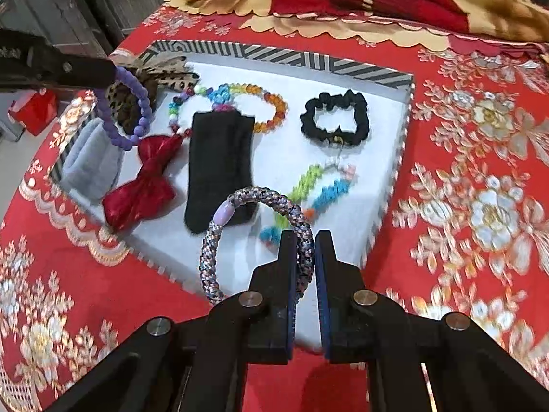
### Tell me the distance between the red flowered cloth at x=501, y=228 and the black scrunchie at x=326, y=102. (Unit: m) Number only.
0.188

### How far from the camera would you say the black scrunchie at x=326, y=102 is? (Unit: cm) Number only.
26.8

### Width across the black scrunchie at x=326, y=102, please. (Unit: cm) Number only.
5.8

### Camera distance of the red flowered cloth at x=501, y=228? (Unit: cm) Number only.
19.3

